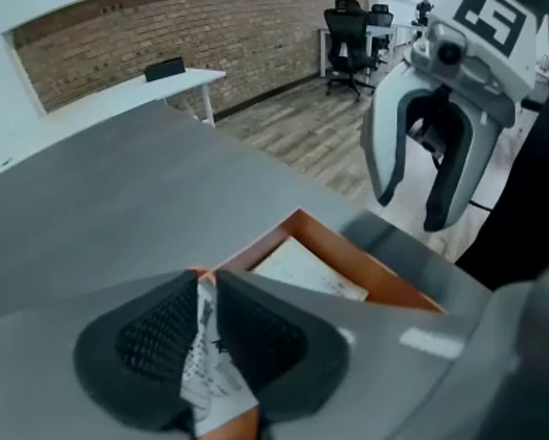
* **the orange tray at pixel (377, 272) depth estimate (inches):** 8.1
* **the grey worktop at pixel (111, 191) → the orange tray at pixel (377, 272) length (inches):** 16.1
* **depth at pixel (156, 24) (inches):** 36.4
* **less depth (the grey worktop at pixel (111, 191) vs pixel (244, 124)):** grey worktop at pixel (111, 191)
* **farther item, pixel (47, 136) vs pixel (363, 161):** pixel (363, 161)
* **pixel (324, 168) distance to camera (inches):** 56.0
